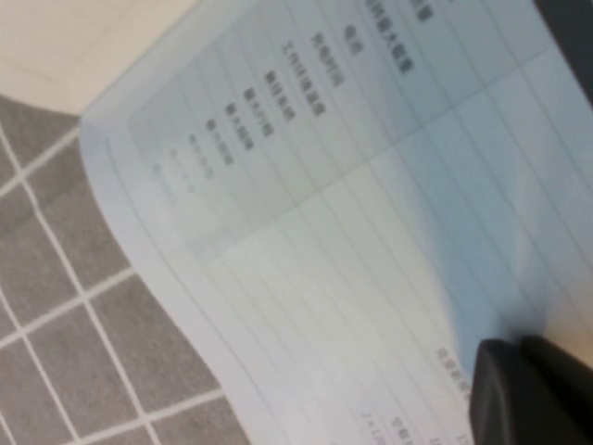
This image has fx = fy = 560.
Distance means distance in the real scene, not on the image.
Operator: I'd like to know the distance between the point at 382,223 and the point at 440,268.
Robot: 0.6 in
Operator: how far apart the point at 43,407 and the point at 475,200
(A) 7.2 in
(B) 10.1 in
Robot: (A)
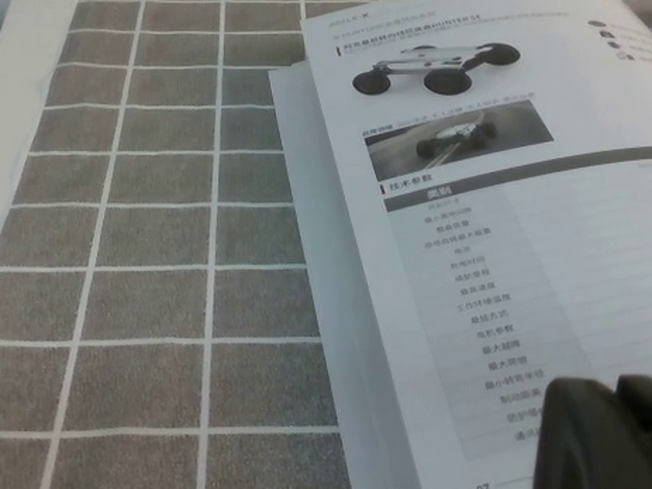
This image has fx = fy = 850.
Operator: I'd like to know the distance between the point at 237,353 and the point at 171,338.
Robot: 1.0 in
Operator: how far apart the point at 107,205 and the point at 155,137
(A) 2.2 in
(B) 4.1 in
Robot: (A)
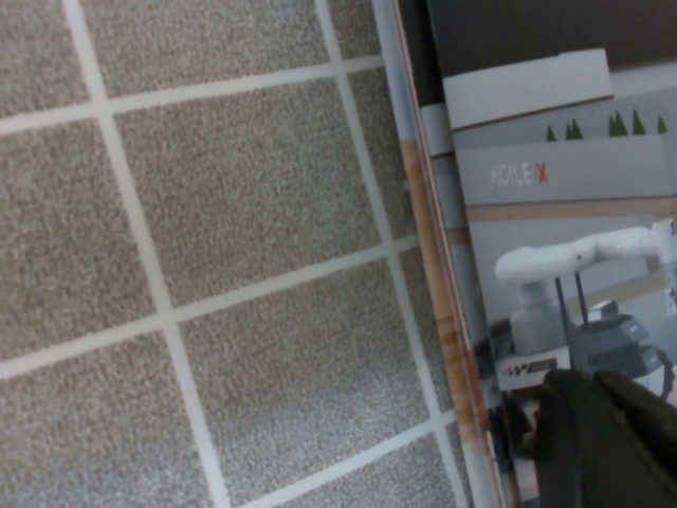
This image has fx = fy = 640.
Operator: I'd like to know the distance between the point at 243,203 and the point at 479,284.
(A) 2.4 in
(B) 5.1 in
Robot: (A)
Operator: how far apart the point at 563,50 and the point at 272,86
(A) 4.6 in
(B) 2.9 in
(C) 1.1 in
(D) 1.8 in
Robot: (B)
